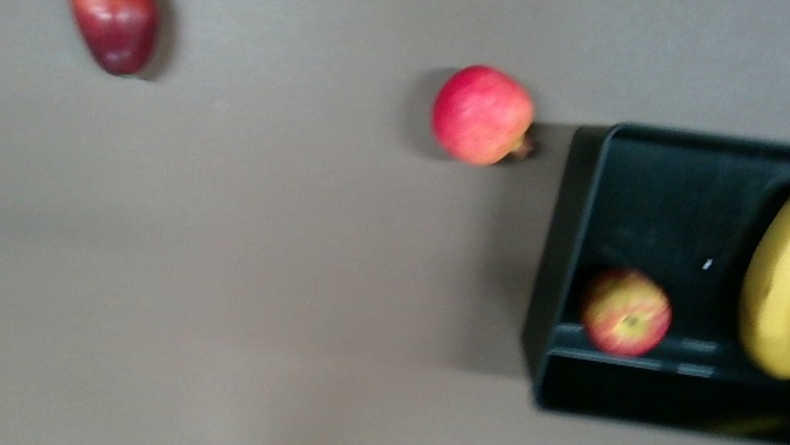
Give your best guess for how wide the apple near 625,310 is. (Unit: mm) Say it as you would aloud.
Seventy-three millimetres
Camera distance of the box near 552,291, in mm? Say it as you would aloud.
Four hundred fifty-four millimetres
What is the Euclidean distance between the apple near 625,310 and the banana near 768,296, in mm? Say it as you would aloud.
One hundred thirty-two millimetres
